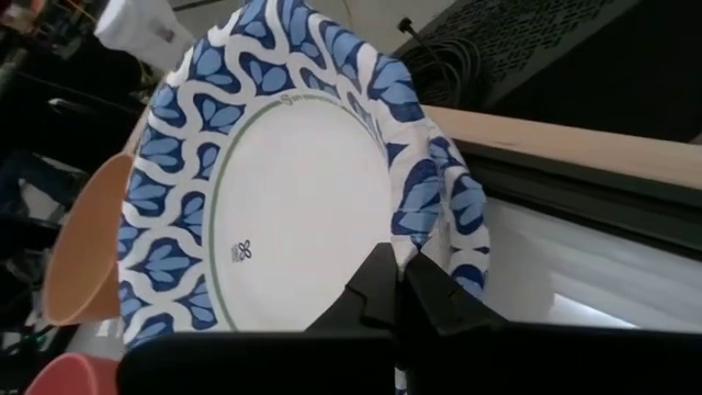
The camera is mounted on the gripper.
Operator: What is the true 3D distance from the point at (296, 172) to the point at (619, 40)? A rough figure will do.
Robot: Measured in 3D, the distance from the point at (296, 172) to the point at (619, 40) is 53 centimetres.
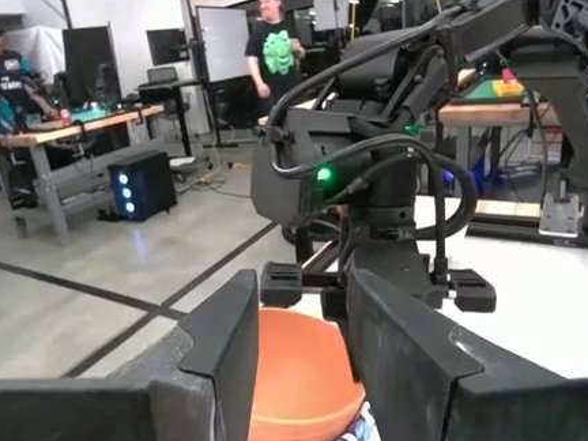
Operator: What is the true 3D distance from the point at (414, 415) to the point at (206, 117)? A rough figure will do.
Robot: Measured in 3D, the distance from the point at (414, 415) to the point at (206, 117) is 417 centimetres.
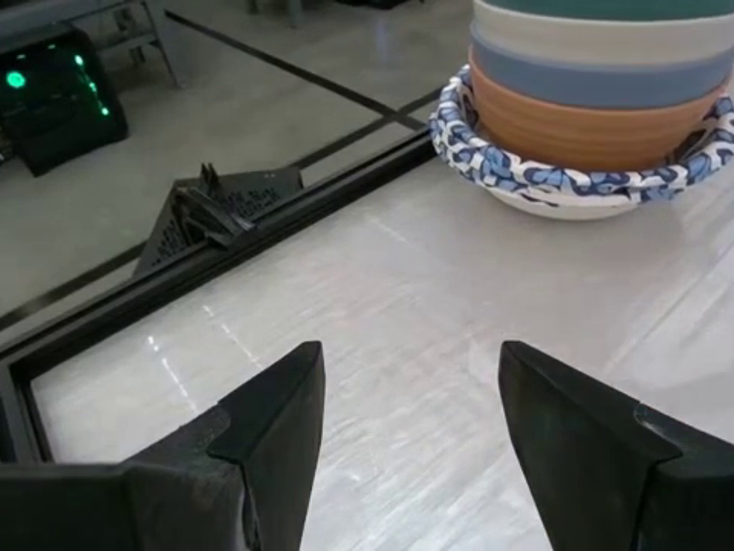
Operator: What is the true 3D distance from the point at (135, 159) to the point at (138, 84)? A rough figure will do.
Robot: Measured in 3D, the distance from the point at (135, 159) to the point at (138, 84) is 78 centimetres.
